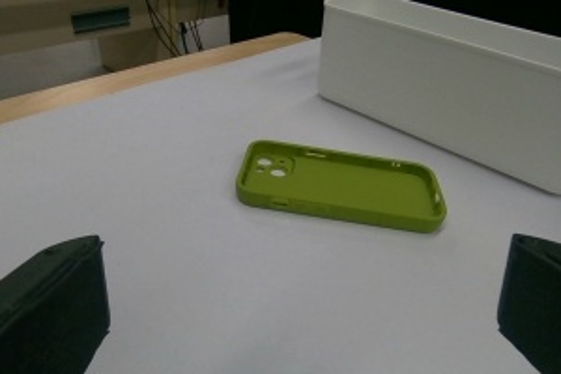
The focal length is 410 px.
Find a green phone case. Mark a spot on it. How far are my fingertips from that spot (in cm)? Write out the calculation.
Where the fingertips would meet: at (295, 251), depth ≈ 11.4 cm
Green phone case: at (300, 180), depth ≈ 31.9 cm
Forward = object depth − fingertip depth = 31.9 − 11.4 = 20.5 cm
Right of the fingertips ≈ 2.1 cm
Down from the fingertips ≈ -4.2 cm
Straight-line distance = √(forward² + right² + down²) = √(20.5² + 2.1² + (-4.2)²) = 21.0 cm
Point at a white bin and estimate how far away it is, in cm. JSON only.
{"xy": [528, 100], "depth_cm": 30.8}
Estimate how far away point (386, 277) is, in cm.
25.1
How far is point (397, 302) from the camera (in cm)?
23.7
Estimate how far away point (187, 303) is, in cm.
22.6
